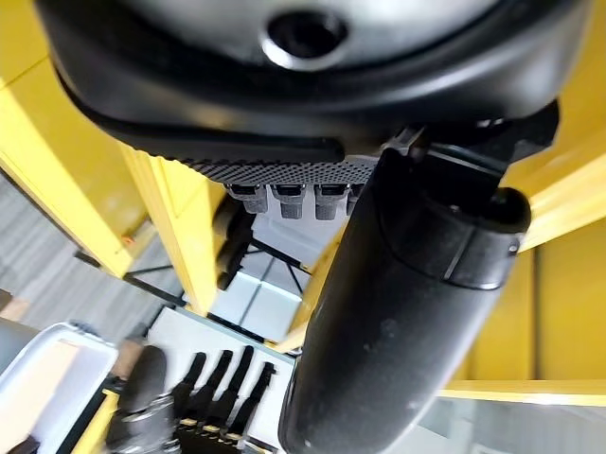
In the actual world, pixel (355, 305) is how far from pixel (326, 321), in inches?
0.4 inches
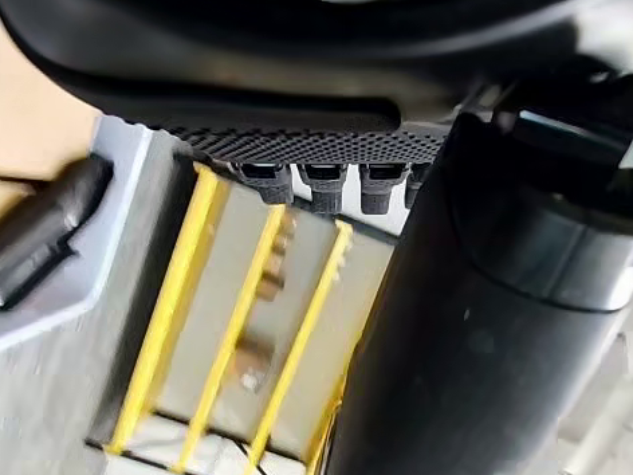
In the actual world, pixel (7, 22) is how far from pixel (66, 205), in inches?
26.6 inches
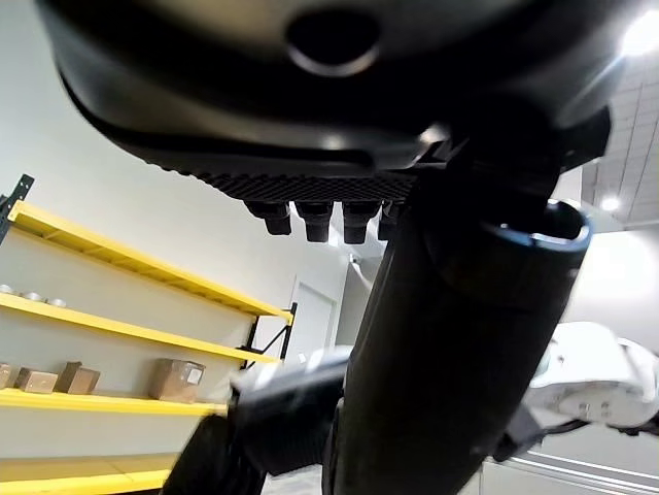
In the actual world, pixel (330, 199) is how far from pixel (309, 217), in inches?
1.8 inches
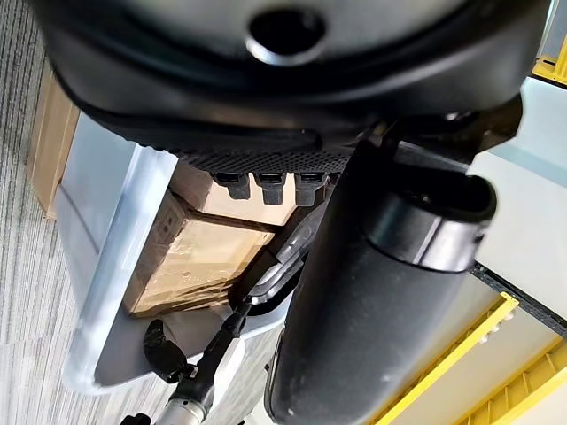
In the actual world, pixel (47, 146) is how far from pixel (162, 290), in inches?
13.2 inches
